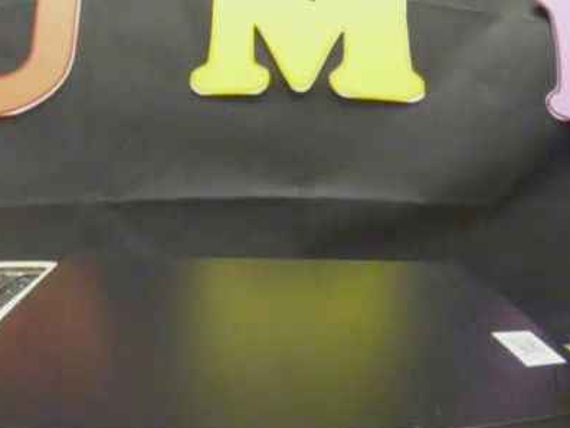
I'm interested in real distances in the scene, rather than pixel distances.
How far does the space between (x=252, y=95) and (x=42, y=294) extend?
1.536 feet

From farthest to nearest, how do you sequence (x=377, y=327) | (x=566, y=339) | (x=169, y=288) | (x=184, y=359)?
(x=566, y=339)
(x=169, y=288)
(x=377, y=327)
(x=184, y=359)

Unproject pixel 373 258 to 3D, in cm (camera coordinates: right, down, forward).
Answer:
(12.5, 6.9, 65.5)

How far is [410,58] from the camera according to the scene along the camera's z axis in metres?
0.659

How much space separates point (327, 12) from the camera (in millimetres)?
652

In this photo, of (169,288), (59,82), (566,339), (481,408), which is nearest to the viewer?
(481,408)

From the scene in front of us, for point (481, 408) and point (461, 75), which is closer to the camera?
point (481, 408)

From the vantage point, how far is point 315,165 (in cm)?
64.3

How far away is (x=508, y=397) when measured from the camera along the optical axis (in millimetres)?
164

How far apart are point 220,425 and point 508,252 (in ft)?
2.118

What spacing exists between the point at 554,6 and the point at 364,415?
2.779 ft

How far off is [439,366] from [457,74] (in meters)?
0.604

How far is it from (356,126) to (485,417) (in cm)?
54.8

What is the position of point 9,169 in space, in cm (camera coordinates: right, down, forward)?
(-38.5, -9.2, 59.0)

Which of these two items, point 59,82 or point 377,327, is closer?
point 377,327

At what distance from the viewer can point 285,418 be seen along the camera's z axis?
149mm

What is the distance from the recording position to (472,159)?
65.6 centimetres

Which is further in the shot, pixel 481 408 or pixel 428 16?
pixel 428 16

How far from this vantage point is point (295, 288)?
0.884 ft

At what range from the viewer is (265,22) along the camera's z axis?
0.641 metres

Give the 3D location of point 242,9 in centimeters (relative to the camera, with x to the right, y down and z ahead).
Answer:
(-5.6, -35.2, 63.8)

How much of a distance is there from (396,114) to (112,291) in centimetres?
52.0

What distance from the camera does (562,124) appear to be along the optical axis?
0.659 m
